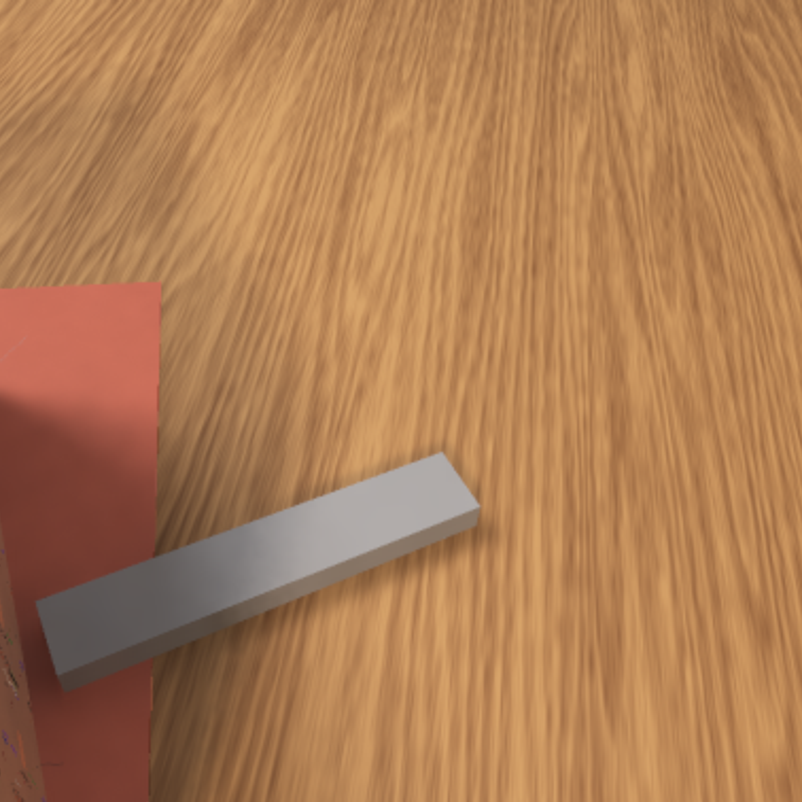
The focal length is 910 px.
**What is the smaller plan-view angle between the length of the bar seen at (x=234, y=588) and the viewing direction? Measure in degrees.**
Approximately 58 degrees

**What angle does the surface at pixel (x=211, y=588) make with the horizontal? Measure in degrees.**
Approximately 0 degrees

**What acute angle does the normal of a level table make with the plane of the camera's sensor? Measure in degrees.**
Approximately 47 degrees

